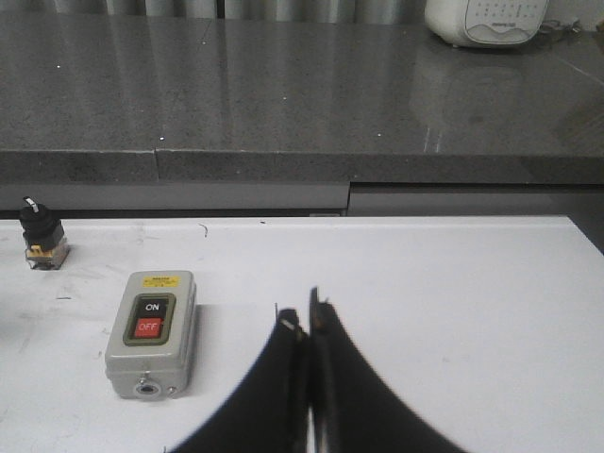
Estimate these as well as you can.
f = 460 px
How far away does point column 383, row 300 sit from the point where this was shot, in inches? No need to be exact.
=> 19 inches from the camera.
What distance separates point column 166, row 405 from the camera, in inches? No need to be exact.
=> I'd estimate 14 inches.
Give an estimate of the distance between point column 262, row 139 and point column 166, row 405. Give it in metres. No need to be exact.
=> approx 0.31 metres
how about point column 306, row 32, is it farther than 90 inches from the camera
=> No.
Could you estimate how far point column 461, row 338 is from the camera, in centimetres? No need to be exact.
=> Close to 44 centimetres.
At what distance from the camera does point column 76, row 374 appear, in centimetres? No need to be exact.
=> Estimated at 39 centimetres.
